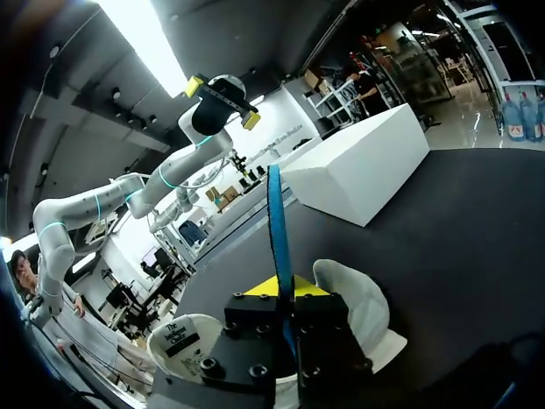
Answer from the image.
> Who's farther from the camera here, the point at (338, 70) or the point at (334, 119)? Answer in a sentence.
The point at (334, 119) is deeper.
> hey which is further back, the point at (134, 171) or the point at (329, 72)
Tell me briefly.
the point at (134, 171)
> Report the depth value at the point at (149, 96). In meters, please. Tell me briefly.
About 2.4 m.
